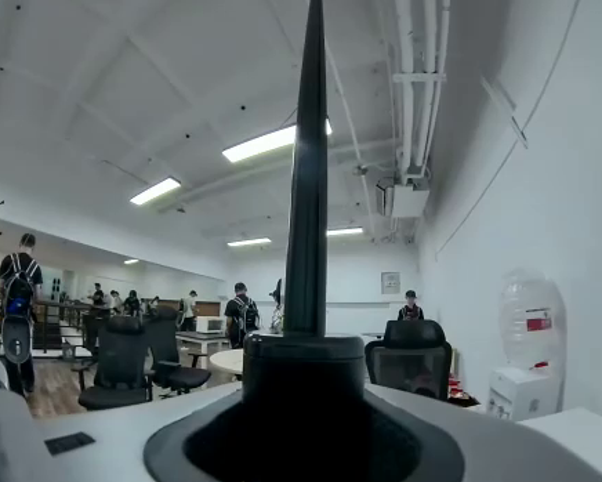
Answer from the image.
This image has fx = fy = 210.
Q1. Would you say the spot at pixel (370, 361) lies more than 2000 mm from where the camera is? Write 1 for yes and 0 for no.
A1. 0

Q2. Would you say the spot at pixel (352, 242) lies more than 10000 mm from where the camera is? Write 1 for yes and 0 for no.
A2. 0

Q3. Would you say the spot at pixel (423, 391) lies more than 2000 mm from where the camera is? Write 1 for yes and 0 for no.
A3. 0

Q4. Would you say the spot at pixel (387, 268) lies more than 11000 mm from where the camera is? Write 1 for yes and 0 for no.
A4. 0

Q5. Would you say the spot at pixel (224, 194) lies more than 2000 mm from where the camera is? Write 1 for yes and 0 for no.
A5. 1

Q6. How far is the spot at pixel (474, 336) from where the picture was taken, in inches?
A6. 59.4 in

